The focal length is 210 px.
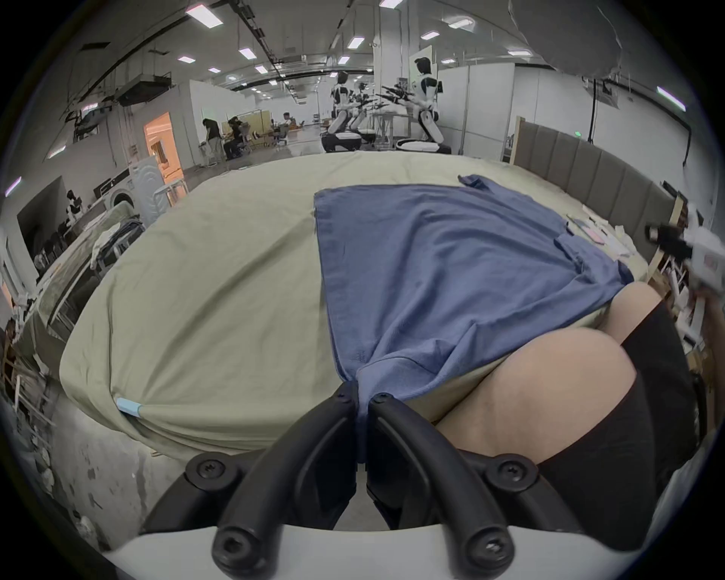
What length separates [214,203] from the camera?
1.725 ft

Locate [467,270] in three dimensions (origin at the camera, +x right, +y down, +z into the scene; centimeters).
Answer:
(13.6, -2.6, 25.6)

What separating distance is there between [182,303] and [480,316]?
0.361 m

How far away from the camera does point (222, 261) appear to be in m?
0.287

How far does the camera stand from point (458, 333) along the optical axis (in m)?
0.172

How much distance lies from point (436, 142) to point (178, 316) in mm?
3184

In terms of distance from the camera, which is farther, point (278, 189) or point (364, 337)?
point (278, 189)

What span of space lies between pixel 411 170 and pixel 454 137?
368.5 centimetres

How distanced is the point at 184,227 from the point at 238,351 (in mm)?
470

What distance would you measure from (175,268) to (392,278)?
0.370m

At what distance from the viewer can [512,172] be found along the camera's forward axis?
0.878m

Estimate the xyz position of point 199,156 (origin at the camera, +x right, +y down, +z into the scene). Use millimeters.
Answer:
(-5040, -4154, 4444)

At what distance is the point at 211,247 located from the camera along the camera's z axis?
0.324 metres

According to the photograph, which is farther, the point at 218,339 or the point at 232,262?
the point at 232,262

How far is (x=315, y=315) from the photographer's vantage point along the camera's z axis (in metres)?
0.212

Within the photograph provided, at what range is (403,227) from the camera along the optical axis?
32.6 centimetres

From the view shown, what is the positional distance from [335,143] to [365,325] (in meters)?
4.099

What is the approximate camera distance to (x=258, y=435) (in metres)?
0.135

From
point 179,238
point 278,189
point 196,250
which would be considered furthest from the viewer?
point 278,189

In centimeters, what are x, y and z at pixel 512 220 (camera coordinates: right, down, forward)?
(31.3, -14.7, 36.4)

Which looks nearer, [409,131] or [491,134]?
[491,134]

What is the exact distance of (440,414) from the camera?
0.519ft

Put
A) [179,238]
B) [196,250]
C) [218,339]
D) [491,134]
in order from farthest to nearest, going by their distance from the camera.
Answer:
[491,134], [179,238], [196,250], [218,339]
